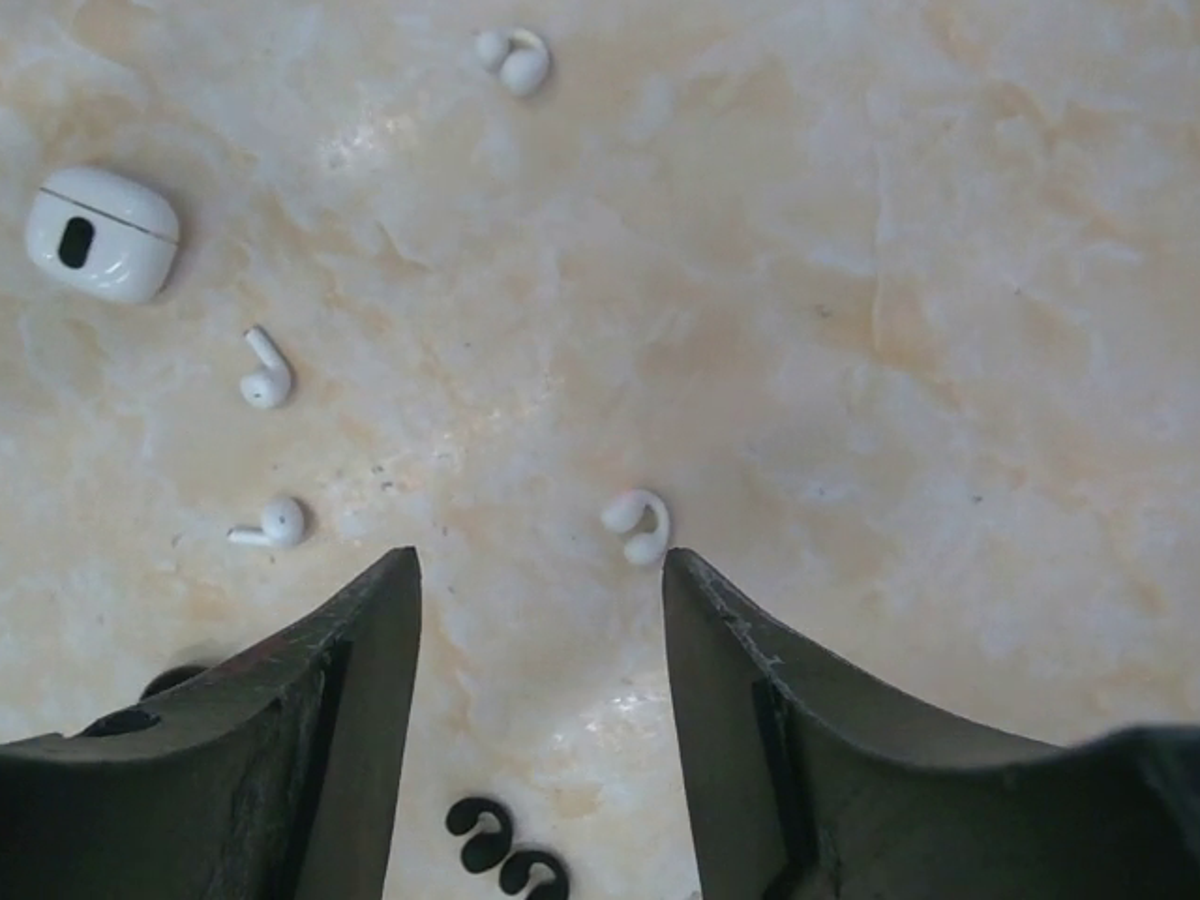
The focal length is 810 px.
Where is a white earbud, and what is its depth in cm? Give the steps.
Pixel: (269, 383)
Edges: (263, 408), (271, 341)
Span in the image = √((271 − 263)² + (408 − 341)²) = 67 px
True span ≈ 2.6 cm
Depth = focal length × true span ÷ span in the image = 810 × 2.6 ÷ 67 = 31.4 cm
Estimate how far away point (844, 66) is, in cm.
29.0
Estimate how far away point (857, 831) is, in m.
0.06
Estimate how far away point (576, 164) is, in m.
0.30
